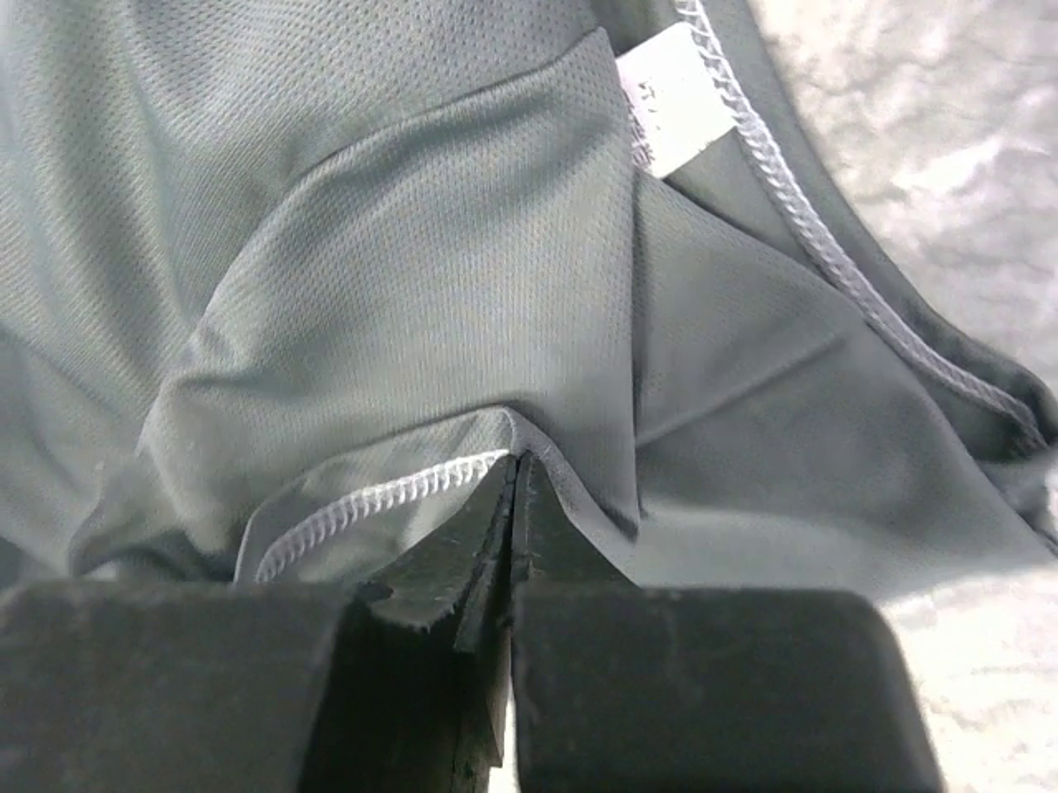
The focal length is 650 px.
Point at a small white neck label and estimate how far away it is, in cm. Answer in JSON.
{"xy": [670, 109], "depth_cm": 12.0}
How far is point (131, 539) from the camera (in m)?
0.16
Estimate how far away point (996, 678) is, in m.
0.17
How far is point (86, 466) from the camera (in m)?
0.16
